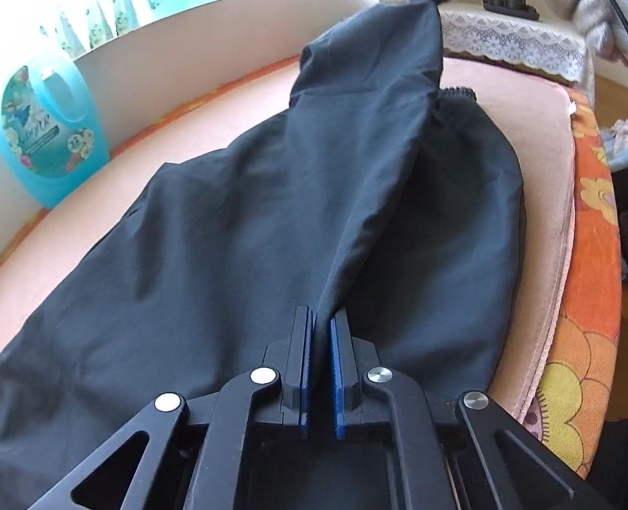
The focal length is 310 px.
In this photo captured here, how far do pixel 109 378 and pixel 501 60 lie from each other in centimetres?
109.0

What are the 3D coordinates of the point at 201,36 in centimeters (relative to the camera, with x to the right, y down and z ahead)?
(-22.6, -42.3, 46.8)

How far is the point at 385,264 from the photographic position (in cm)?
15.1

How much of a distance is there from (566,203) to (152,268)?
288 mm

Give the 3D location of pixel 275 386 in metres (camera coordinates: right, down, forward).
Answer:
(-0.010, 0.035, 0.076)

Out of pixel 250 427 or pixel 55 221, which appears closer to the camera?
pixel 250 427

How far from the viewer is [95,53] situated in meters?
0.34

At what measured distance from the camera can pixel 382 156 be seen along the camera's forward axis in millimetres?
169

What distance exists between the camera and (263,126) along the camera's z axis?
0.23m

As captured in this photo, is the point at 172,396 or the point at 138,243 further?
the point at 138,243

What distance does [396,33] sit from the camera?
0.21 meters

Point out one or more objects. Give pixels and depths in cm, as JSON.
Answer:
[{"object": "peach towel", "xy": [543, 183], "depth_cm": 19.1}]

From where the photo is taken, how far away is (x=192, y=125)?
39.2 centimetres

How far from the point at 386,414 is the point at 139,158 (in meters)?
0.42

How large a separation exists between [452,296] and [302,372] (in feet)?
0.27

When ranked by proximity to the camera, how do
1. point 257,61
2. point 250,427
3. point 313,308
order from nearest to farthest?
point 250,427 → point 313,308 → point 257,61

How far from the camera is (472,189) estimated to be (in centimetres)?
17.5

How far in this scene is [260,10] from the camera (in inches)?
20.45
